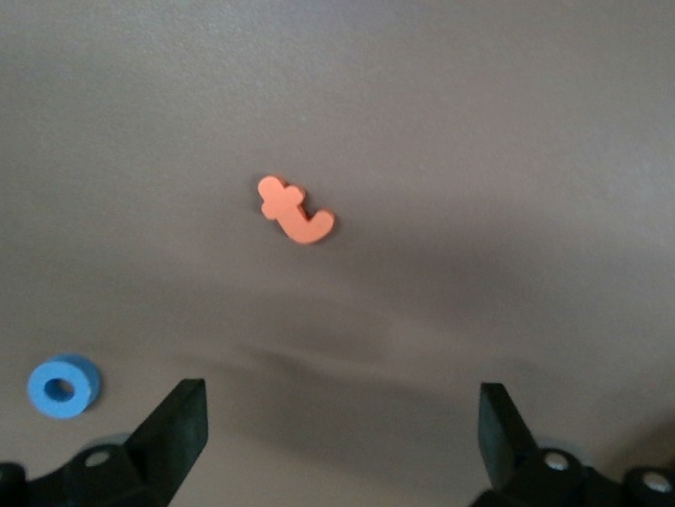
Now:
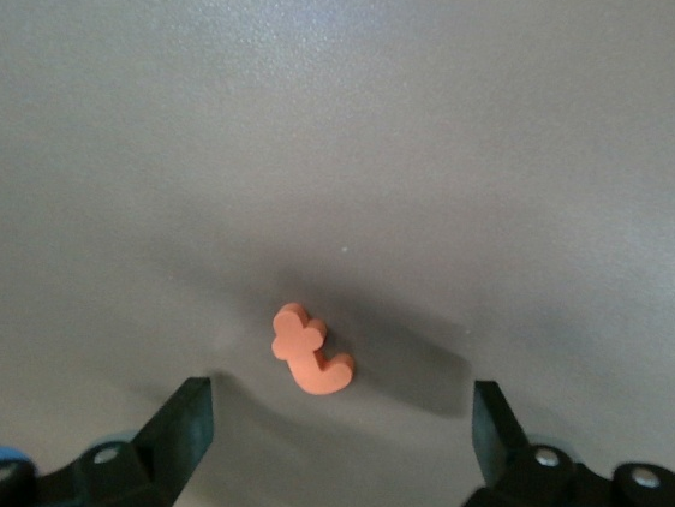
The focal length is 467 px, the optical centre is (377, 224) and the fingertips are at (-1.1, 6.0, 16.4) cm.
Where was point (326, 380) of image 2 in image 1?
[311, 228]
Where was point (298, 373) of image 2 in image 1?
[286, 225]
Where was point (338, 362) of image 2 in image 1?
[319, 212]
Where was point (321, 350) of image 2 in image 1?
[303, 205]
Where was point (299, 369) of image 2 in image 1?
[287, 222]
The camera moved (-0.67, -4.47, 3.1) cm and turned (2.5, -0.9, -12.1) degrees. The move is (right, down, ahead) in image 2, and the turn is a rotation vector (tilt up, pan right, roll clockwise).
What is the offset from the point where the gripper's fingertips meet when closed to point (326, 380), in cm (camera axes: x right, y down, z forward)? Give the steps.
Match in image 1: (311, 228)
Lens distortion: small
Without the rotation = (311, 228) rotated by (-2.5, 0.9, 12.1) degrees = (317, 235)
Shift in y = 235 - 380 = -145 px
Pixels from centre = 235 - 224 = 11 px
Depth = (focal length * move down - pixels from centre * move ahead) / shift = (467 * (-4.47) - 11 * 3.1) / (-145) = (-2087.49 - 34.1) / (-145) = -2121.59 / (-145) = 14.6 cm
Right of the camera = (x - centre x) * depth / focal length = (326 - 377) * 14.6 / 467 = -1.6 cm
Down from the camera = (y - centre y) * depth / focal length = (380 - 224) * 14.6 / 467 = 4.9 cm
From the fingertips = (right, down, depth) - fingertips = (-1.6, 4.9, 14.6) - (-1.1, 6.0, 16.4) = (-0.5, -1.1, -1.8) cm
Is that point where the fingertips would close? maybe
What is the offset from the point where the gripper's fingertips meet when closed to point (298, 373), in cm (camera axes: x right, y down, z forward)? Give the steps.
Match in image 1: (286, 225)
Lens distortion: small
Without the rotation = (286, 225) rotated by (-2.5, 0.9, 12.1) degrees = (293, 227)
Shift in y = 227 - 373 = -146 px
Pixels from centre = 227 - 224 = 3 px
Depth = (focal length * move down - pixels from centre * move ahead) / shift = (467 * (-4.47) - 3 * 3.1) / (-146) = (-2087.49 - 9.3) / (-146) = -2096.79 / (-146) = 14.4 cm
Right of the camera = (x - centre x) * depth / focal length = (298 - 377) * 14.4 / 467 = -2.4 cm
Down from the camera = (y - centre y) * depth / focal length = (373 - 224) * 14.4 / 467 = 4.6 cm
From the fingertips = (right, down, depth) - fingertips = (-2.4, 4.6, 14.4) - (-1.1, 6.0, 16.4) = (-1.3, -1.4, -2.0) cm
Is that point where the fingertips would close? maybe
